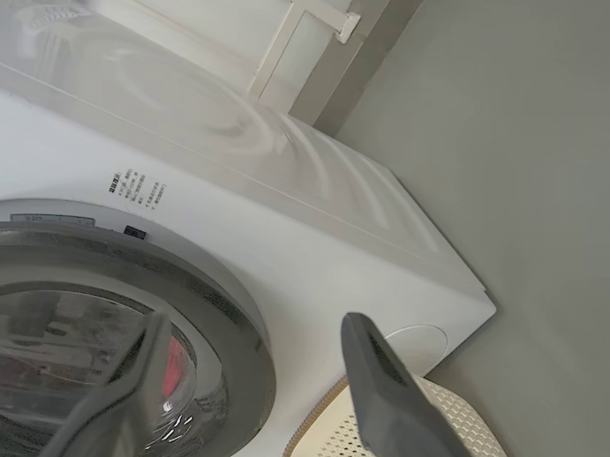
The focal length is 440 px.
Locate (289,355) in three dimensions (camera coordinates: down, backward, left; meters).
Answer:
(0.157, -0.530, 0.019)

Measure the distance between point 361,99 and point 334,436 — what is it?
2.612 ft

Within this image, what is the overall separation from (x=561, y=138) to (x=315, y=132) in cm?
36.2

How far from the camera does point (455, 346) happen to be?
0.58m

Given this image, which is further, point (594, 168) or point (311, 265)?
point (594, 168)

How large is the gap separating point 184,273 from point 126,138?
0.431 ft

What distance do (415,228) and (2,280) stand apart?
505 millimetres

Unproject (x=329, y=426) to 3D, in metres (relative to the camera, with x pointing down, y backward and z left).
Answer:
(0.273, -0.589, -0.034)

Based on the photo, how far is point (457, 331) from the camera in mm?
556

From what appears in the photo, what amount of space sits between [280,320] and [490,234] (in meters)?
0.33

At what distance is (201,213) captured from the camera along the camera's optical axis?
15.97 inches

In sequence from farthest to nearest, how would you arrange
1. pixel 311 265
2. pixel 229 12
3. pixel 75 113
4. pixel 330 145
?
pixel 229 12 → pixel 330 145 → pixel 311 265 → pixel 75 113

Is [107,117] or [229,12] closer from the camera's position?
[107,117]

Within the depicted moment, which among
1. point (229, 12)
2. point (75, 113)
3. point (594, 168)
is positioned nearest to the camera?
point (75, 113)

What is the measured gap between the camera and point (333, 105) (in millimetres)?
1081

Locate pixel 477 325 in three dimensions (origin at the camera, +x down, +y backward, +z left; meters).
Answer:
(0.120, -0.558, -0.209)

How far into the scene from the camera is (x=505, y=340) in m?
0.56

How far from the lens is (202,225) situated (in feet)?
1.35

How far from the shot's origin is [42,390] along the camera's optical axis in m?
0.52

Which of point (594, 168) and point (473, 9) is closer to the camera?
point (594, 168)

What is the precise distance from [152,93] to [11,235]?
23.9 centimetres

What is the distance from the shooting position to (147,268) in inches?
14.40

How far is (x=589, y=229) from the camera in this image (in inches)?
20.50
